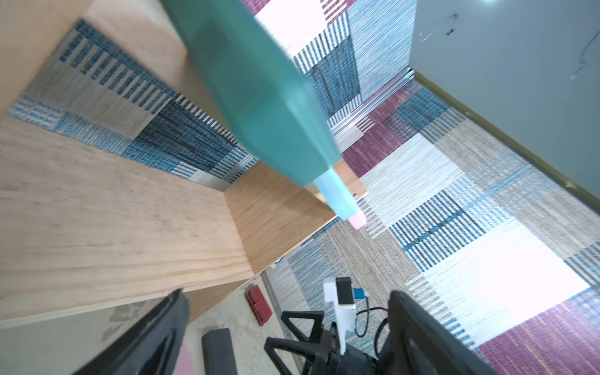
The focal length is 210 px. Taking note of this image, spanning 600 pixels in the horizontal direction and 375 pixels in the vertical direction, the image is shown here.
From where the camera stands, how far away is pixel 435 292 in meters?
0.650

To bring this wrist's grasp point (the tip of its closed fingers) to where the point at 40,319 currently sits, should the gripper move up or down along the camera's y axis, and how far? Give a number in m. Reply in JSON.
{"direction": "down", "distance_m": 0.047}

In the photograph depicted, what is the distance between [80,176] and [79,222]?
0.060 meters

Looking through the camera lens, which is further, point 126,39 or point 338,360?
point 338,360

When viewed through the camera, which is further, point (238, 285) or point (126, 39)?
point (238, 285)

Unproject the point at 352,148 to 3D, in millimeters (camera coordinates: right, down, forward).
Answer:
(264, -134, 895)

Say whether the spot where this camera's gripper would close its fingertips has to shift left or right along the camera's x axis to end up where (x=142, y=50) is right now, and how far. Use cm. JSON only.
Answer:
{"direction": "left", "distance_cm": 5.2}

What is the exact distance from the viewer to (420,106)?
2.655 ft

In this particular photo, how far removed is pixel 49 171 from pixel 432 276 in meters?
0.879

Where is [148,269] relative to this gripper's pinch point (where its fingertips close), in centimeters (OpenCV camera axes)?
(-16.6, 4.5, 15.1)

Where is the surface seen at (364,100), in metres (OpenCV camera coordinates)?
(0.308, -0.317, 0.873)

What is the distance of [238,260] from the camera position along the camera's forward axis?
0.394m

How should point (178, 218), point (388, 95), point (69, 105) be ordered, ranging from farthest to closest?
point (388, 95) > point (69, 105) > point (178, 218)

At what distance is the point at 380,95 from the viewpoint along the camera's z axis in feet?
2.862

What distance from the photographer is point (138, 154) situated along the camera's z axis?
0.555 metres

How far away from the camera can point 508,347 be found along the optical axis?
0.556 m

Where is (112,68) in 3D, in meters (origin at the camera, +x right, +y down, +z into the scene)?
(-0.343, -0.207, 0.406)

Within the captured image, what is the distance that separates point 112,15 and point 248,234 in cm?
41.2

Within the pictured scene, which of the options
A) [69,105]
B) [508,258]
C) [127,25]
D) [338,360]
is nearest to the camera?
[127,25]

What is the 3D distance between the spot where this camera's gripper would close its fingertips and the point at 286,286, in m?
0.849

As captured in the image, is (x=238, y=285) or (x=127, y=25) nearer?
(x=127, y=25)

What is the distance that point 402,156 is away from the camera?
79.3 centimetres

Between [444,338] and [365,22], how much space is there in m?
0.724

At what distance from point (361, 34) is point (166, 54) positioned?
0.699 metres

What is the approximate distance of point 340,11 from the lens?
0.535 m

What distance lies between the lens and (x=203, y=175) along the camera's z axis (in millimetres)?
731

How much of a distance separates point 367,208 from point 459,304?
36.8cm
